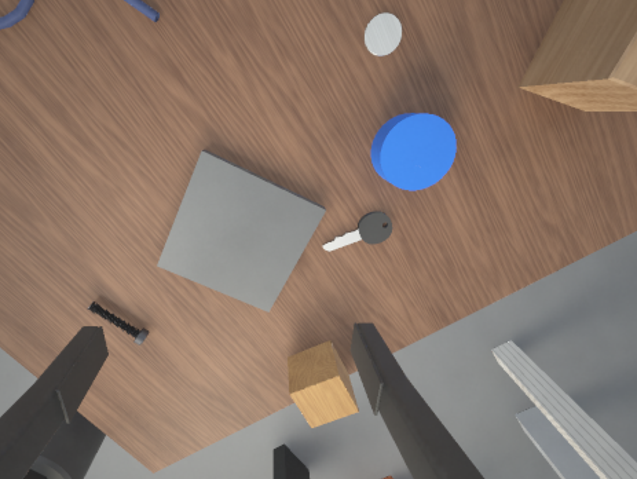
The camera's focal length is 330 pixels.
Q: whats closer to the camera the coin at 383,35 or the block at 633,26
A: the block
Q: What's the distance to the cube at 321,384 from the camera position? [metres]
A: 0.236 m
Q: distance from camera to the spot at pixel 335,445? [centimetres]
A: 166.2 cm
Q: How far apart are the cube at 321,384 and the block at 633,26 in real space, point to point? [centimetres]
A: 24.3 cm
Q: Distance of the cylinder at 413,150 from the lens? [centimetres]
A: 20.3 cm
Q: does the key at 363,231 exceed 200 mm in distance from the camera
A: yes
